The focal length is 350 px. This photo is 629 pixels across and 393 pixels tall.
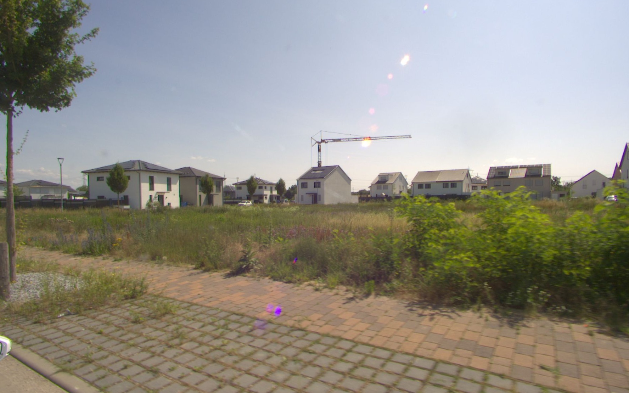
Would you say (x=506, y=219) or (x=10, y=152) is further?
(x=10, y=152)

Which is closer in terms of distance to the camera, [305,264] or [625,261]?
[625,261]

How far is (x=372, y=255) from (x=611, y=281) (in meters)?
3.50

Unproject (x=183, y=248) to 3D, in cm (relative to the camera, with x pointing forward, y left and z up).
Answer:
(856, 323, -122)

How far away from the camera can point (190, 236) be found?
8906 mm

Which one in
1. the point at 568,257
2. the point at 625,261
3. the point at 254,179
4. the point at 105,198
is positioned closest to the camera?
the point at 625,261

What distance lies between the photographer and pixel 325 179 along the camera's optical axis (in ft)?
260

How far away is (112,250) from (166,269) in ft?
11.2

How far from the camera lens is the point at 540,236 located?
4.85m

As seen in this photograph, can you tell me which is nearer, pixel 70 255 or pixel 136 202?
pixel 70 255

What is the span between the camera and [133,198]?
181 ft

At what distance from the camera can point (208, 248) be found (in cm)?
817

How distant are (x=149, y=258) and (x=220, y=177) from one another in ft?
230

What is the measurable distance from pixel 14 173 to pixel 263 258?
4753 mm

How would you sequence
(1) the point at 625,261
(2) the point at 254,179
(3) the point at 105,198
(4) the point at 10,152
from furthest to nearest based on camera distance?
1. (2) the point at 254,179
2. (3) the point at 105,198
3. (4) the point at 10,152
4. (1) the point at 625,261

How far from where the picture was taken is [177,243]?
851cm

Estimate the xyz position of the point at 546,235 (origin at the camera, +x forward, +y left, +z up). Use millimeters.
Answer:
(4798, -3230, -528)

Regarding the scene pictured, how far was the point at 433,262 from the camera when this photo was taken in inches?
223

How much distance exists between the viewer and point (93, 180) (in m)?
57.7

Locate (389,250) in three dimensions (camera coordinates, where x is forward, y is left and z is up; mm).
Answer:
(5579, -1204, -834)

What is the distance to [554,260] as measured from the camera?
15.0ft

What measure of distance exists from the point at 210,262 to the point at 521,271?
5.88 m

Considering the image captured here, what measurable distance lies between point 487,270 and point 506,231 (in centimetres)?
79
